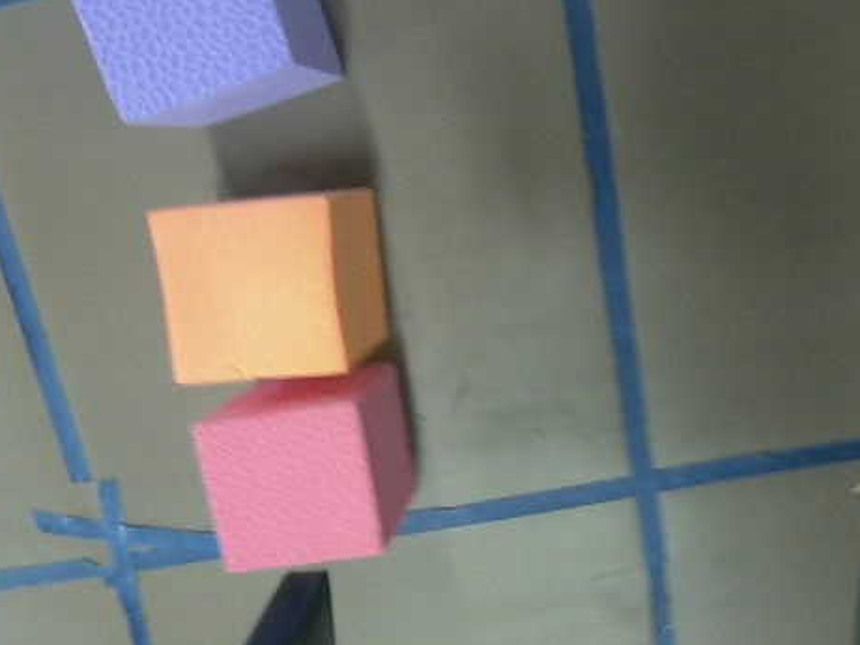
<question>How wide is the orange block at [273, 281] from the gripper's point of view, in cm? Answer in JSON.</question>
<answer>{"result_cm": 8.0}</answer>
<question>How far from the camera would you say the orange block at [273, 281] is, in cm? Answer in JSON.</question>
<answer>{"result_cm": 28.6}</answer>
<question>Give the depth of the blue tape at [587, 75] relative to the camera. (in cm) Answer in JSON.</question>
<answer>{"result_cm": 32.0}</answer>
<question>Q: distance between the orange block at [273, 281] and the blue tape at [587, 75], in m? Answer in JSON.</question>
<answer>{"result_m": 0.136}</answer>
